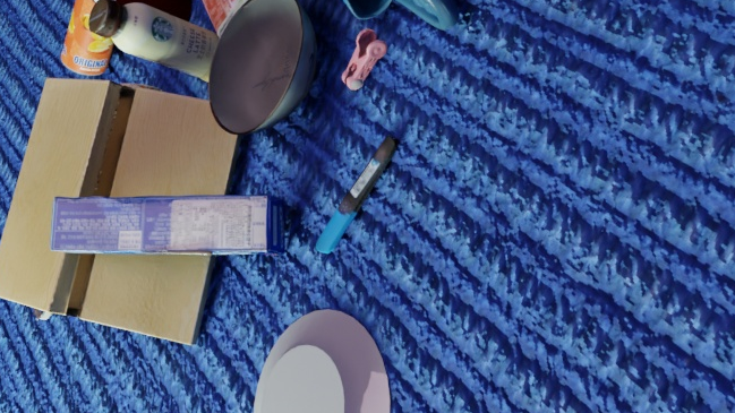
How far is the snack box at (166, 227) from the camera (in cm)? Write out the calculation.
Edges: (51, 224), (283, 224)
Real span ~ 22.4 cm
Apparent span = 283 - 51 = 232 px
Focal length ~ 1040 px
Depth = focal length * real span / apparent span = 1040 * 22.4 / 232 = 100.4 cm
